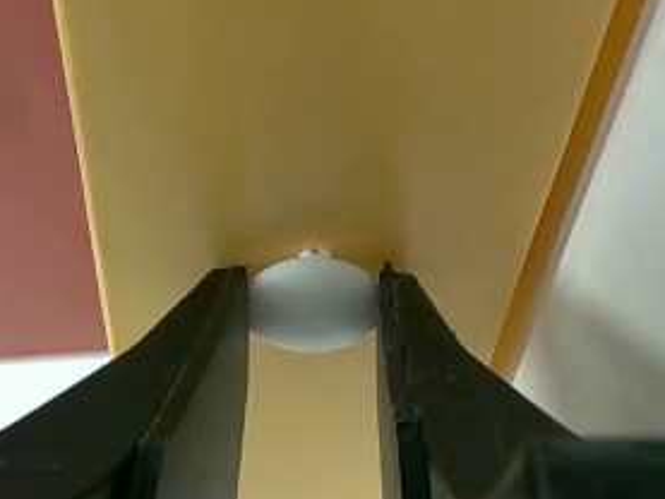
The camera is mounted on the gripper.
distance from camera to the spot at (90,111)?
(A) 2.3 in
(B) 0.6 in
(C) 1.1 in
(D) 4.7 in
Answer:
D
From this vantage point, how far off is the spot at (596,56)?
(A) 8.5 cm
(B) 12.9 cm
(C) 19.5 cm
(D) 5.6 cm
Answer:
B
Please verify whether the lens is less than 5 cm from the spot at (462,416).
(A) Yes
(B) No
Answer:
B
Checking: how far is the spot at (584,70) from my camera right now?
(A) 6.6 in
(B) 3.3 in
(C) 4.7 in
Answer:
C
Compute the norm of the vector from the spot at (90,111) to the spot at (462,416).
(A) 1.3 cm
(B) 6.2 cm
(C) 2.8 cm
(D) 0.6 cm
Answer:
B
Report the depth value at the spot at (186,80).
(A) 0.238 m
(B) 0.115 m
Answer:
B
